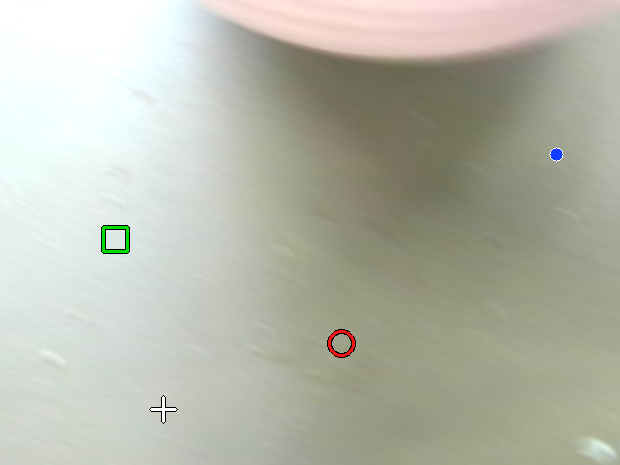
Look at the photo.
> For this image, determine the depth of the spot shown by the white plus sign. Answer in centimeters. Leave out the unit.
18
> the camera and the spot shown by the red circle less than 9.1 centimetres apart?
No.
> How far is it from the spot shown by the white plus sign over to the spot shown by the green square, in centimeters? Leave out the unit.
4
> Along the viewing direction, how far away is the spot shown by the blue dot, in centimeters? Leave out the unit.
19
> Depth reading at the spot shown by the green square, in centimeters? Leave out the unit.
19
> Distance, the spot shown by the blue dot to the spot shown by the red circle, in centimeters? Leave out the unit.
7
